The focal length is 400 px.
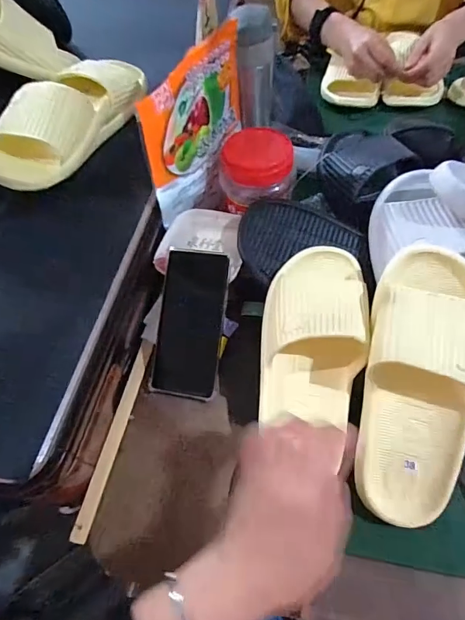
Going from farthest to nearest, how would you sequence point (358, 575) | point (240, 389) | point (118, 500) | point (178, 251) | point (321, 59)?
1. point (321, 59)
2. point (240, 389)
3. point (178, 251)
4. point (118, 500)
5. point (358, 575)

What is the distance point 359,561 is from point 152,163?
0.44 meters

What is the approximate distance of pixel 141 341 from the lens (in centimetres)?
49.1

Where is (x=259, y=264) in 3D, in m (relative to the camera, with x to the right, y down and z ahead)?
(0.030, -0.052, 0.453)

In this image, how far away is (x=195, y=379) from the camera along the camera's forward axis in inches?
17.62

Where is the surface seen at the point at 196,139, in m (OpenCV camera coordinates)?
(-0.042, -0.198, 0.458)

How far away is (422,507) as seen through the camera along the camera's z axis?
0.35m

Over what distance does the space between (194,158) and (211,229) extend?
0.282 feet

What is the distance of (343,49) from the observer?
0.70 m

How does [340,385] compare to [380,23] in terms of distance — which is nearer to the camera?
[340,385]

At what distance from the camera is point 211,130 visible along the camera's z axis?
47.5 centimetres

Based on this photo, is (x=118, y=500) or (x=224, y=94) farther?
(x=224, y=94)

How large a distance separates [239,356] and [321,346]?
12.7cm

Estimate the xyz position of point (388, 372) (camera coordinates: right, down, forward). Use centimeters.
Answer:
(14.4, 5.8, 36.5)

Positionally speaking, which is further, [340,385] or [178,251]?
[178,251]

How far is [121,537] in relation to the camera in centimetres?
38.3

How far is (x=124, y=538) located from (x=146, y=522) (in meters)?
0.03

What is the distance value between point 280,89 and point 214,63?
246mm

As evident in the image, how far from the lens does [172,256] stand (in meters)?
0.46

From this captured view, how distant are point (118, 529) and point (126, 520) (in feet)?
0.04

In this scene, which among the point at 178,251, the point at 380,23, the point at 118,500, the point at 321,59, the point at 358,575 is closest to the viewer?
the point at 358,575

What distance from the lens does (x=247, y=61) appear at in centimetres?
49.8

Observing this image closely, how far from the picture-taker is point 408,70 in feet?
2.18
